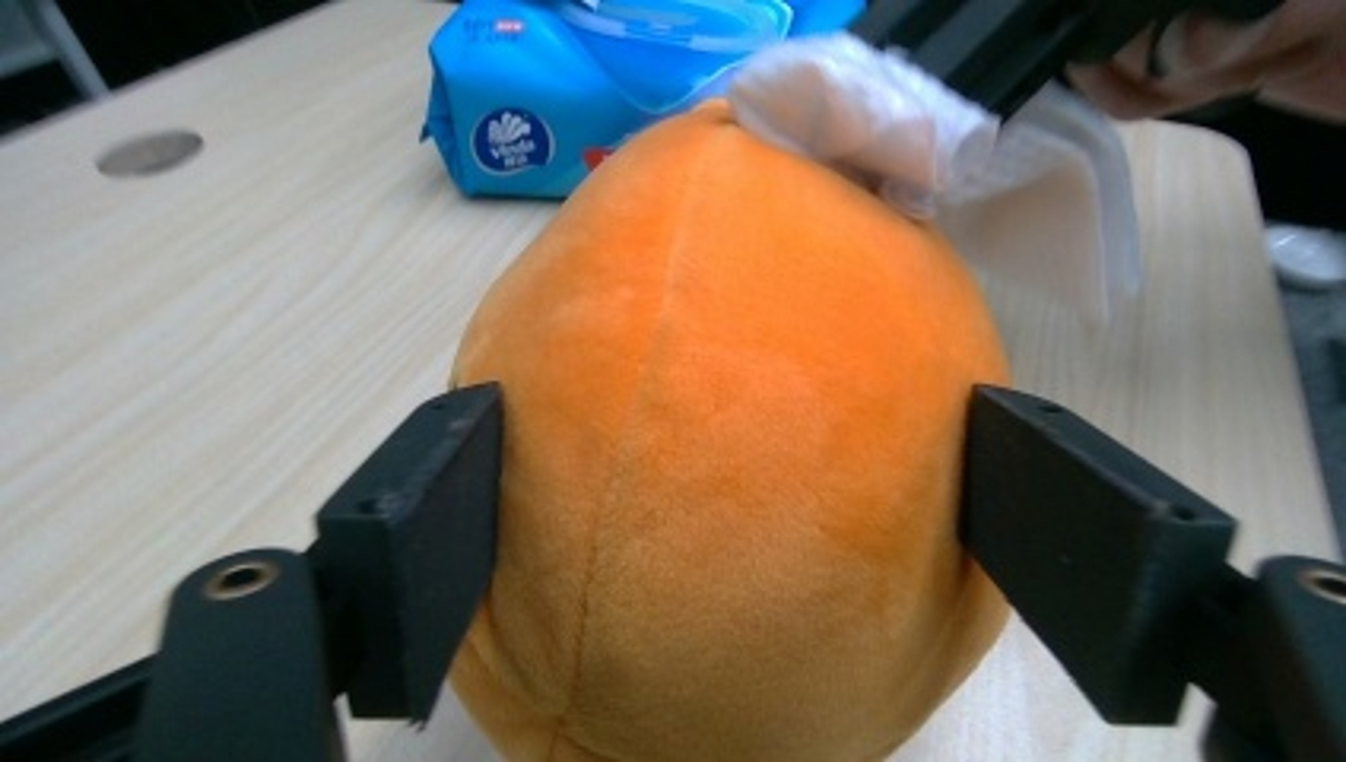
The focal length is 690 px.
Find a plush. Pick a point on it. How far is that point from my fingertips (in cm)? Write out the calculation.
Where the fingertips would meet: at (731, 427), depth ≈ 11.4 cm
Plush: at (731, 414), depth ≈ 8.0 cm
Ahead = object depth − fingertip depth = 8.0 − 11.4 = -3.4 cm
Right of the fingertips ≈ -0.3 cm
Down from the fingertips ≈ -0.4 cm
Distance = √(ahead² + right² + down²) = √((-3.4)² + (-0.3)² + (-0.4)²) = 3.4 cm
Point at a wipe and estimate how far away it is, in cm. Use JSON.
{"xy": [887, 109], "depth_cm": 10.8}
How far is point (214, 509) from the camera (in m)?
0.21
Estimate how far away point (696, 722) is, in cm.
7.9
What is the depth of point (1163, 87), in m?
0.17
